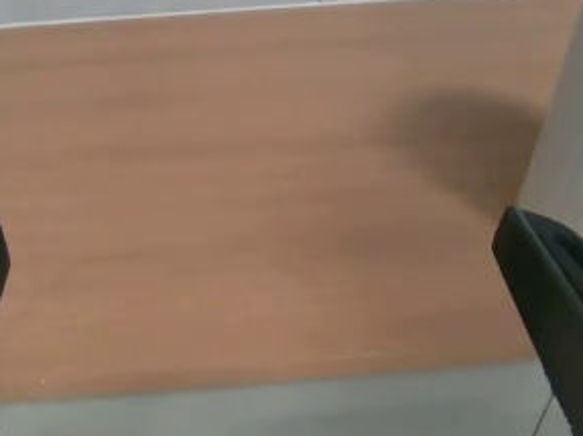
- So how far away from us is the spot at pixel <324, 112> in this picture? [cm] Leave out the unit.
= 65.0
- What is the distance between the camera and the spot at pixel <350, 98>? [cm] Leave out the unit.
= 67.9
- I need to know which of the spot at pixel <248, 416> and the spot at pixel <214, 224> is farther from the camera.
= spot at pixel <214, 224>
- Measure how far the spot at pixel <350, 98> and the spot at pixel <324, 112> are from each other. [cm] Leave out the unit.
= 4.4
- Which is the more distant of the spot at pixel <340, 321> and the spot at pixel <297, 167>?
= spot at pixel <297, 167>
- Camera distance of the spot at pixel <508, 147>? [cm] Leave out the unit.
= 61.0
